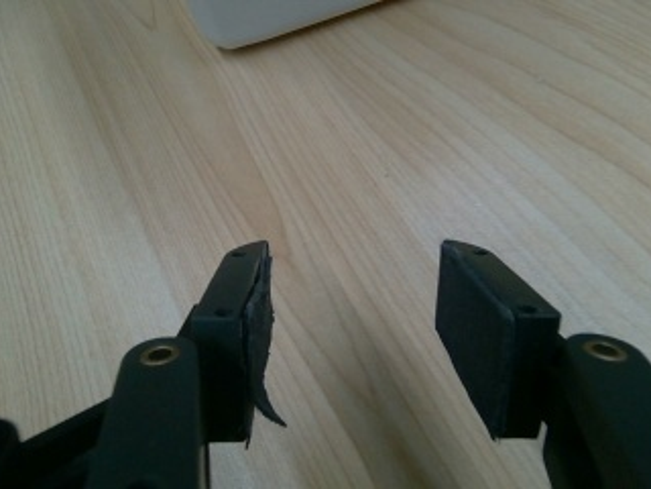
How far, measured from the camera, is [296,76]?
0.585ft

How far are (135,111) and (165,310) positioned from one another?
0.092m

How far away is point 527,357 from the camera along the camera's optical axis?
0.230ft

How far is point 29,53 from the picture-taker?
8.31 inches

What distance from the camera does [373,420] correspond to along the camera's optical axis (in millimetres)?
119

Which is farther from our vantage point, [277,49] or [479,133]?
[277,49]

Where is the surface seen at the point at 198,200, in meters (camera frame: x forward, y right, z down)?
(0.159, -0.046, -0.016)

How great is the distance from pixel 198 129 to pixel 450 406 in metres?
0.134

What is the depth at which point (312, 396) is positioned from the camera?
0.406ft

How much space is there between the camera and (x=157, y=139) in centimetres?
17.5

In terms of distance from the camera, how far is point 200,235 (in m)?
0.152

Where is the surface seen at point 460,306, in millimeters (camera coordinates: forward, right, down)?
(86, 26, 12)

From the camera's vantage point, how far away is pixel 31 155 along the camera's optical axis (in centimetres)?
18.1

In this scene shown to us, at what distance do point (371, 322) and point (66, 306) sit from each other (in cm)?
10.3

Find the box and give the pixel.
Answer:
[265, 17]

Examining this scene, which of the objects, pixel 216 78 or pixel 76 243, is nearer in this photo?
pixel 76 243

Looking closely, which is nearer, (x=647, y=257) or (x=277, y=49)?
(x=647, y=257)

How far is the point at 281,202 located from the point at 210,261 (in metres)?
0.031
